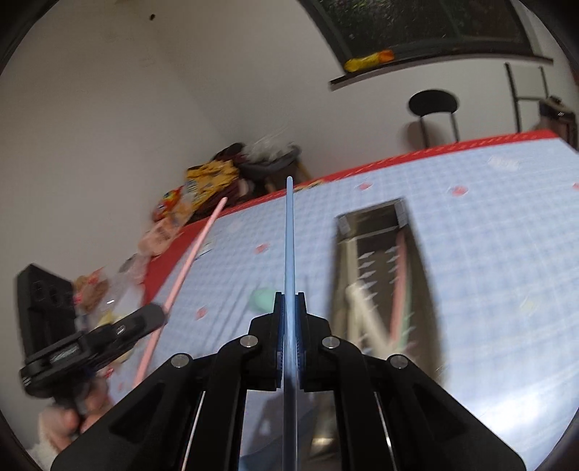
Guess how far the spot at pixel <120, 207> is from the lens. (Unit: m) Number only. 0.717
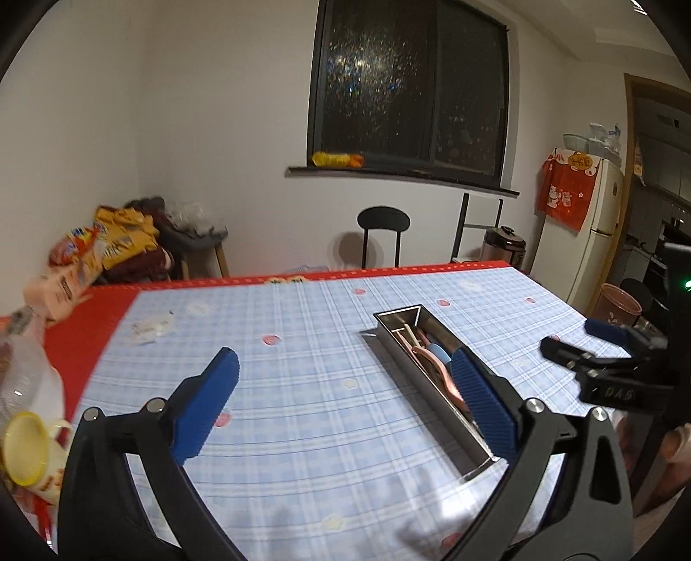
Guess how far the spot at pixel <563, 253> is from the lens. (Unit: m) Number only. 1.437
